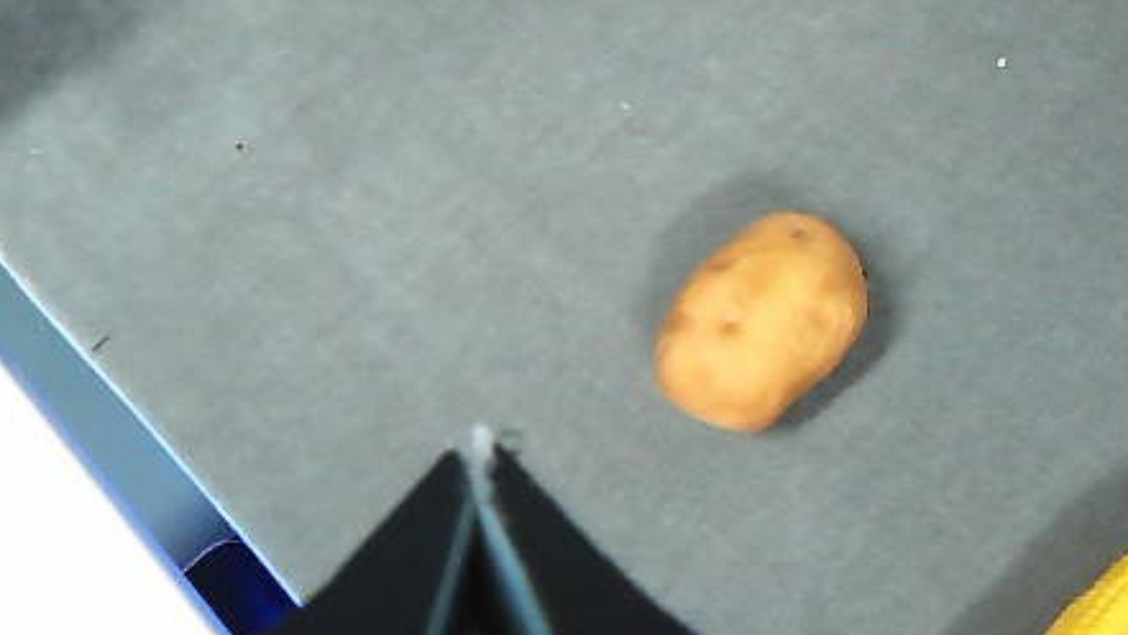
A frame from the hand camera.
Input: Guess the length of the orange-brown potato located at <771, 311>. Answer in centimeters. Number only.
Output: 9.0
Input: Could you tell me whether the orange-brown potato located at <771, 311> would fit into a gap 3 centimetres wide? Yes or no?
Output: No
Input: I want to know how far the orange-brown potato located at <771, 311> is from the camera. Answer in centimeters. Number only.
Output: 41.8
